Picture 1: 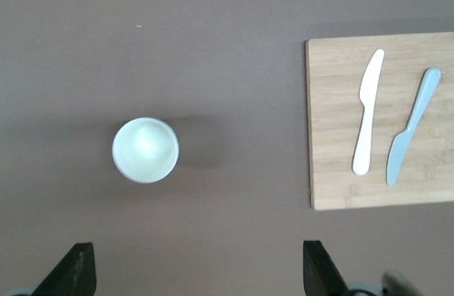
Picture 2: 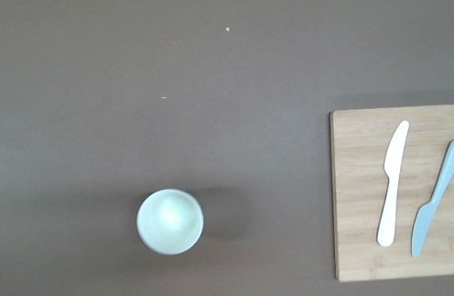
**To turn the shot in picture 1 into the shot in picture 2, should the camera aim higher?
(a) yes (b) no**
(a)

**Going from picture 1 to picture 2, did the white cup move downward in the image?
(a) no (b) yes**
(b)

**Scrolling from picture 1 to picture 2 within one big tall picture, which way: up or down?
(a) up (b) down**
(a)

